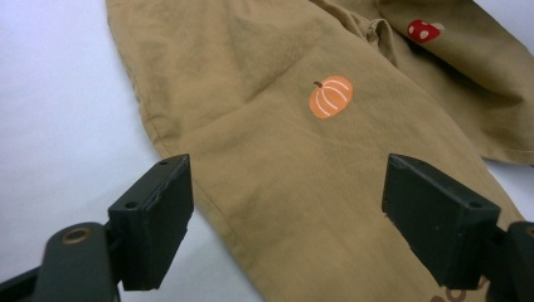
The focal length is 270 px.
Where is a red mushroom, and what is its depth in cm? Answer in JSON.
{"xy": [423, 32], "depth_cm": 21.5}
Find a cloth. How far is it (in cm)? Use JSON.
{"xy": [294, 88], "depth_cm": 18.6}
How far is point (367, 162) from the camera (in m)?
0.167
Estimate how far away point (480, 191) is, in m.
0.155
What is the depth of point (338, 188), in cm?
16.3
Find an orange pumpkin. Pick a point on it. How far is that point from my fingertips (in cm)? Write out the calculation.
Where the fingertips would meet: pixel (290, 169), depth ≈ 11.4 cm
Orange pumpkin: pixel (330, 97), depth ≈ 17.6 cm
Ahead = object depth − fingertip depth = 17.6 − 11.4 = 6.2 cm
Right of the fingertips ≈ 3.1 cm
Down from the fingertips ≈ -4.2 cm
Total distance = √(ahead² + right² + down²) = √(6.2² + 3.1² + (-4.2)²) = 8.1 cm
